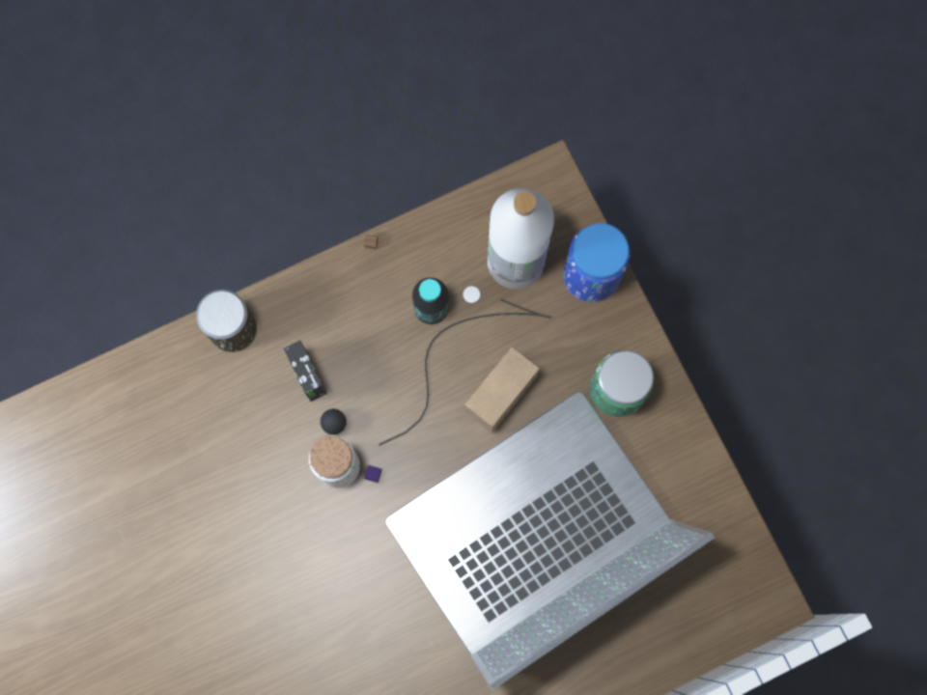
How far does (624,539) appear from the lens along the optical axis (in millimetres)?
2072

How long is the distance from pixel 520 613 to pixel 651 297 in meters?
1.043

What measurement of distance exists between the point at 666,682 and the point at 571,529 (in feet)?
0.858

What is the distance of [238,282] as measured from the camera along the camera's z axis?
292.3 centimetres

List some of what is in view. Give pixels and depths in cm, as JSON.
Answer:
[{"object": "bottle", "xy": [431, 300], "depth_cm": 204.3}]

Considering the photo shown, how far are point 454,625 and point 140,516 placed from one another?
49.5 centimetres

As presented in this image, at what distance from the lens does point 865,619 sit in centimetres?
183.9

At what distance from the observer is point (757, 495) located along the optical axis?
9.310 feet

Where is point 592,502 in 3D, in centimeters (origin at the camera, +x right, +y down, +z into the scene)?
(19.2, 23.1, 208.3)

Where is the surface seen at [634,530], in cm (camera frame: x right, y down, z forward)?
(25.4, 27.1, 207.5)

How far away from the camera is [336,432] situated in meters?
2.088

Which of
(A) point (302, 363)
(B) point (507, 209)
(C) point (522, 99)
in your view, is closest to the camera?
(B) point (507, 209)

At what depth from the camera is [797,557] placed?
9.231 feet

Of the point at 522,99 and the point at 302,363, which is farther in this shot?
the point at 522,99

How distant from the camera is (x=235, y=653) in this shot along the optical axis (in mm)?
2051

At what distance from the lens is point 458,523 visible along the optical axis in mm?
2076

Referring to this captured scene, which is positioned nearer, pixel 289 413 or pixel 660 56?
pixel 289 413

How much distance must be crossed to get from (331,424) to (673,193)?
1176mm
